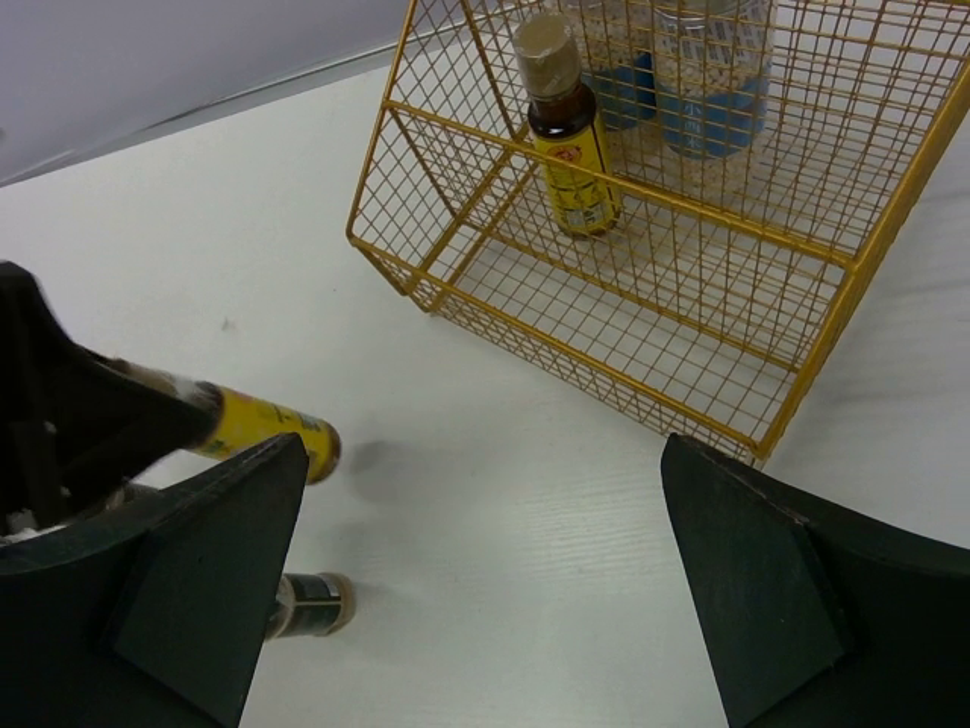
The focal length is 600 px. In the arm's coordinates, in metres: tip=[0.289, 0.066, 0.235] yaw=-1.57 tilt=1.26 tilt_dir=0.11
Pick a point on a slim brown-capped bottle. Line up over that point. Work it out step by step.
Slim brown-capped bottle: at (564, 112)
Where the gripper would land: (613, 539)
Offset right in the image: about 0.013 m (measured parallel to the ground, though from here the point appears left of the landing spot)
Offset up in the image: about 0.188 m
Image right, in the arm's axes = (cos(yaw), sin(yaw)) = (cos(-1.57), sin(-1.57)) = (0.001, -1.000)
Image up, in the arm's axes = (-sin(yaw), cos(yaw)) = (1.000, 0.001)
Move = offset right * image right + offset up * image up = 0.013 * (0.001, -1.000) + 0.188 * (1.000, 0.001) = (0.188, -0.013) m
Target = tip + move = (0.289, 0.066) + (0.188, -0.013) = (0.477, 0.053) m
Length of the move = sqrt(0.188^2 + (-0.013)^2) = 0.188 m
Lined up before the move (within 0.02 m)? 0.188 >= 0.02, so no
